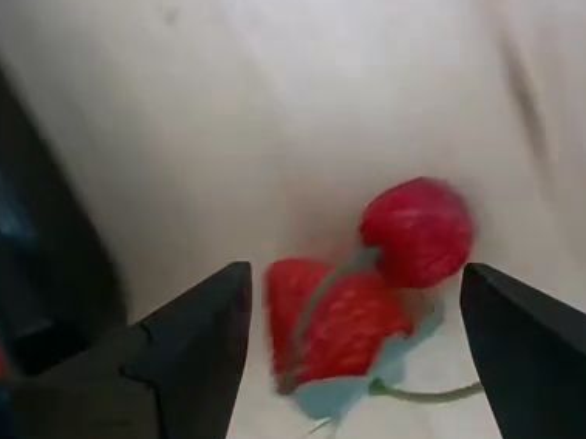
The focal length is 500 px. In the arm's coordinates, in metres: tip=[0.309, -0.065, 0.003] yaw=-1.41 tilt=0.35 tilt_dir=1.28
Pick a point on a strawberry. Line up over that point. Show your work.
Strawberry: pixel (334, 331)
Going straight down, the gripper lands at: (361, 287)
Gap right in the image ≈ 0.000 m
Gap up in the image ≈ -0.002 m
Image right, in the arm's axes = (cos(yaw), sin(yaw)) = (cos(-1.41), sin(-1.41)) = (0.160, -0.987)
Image up, in the arm's axes = (-sin(yaw), cos(yaw)) = (0.987, 0.160)
Move = gap right × image right + gap up × image up = 0.000 × (0.160, -0.987) + (-0.002) × (0.987, 0.160) = (-0.002, 0.000) m
Goal = tip + move = (0.309, -0.065) + (-0.002, 0.000) = (0.307, -0.065) m
Length of the move = √((-0.002)² + 0.000²) = 0.002 m
Lined up before moving (within 0.02 m)? 0.002 < 0.02, so yes
